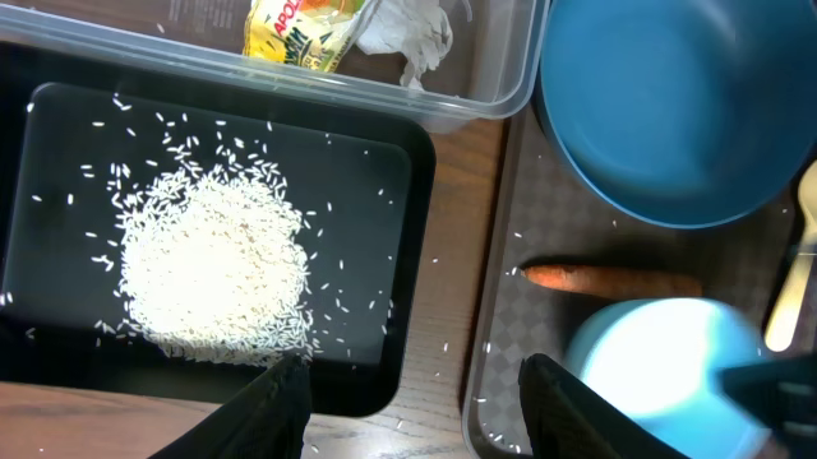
Prompt: Relative to the carrot, does the gripper go toward or away from it when sliding slightly right in the camera's view?
Response: toward

Prompt: If this photo were printed on thin paper and viewed from the front, which side would the carrot be on, left or right?
Response: right

Prompt: Does hugging the right side of the frame give less or more clearance from the small pale blue bowl seen at (654, 346) than hugging the left side?
Response: less

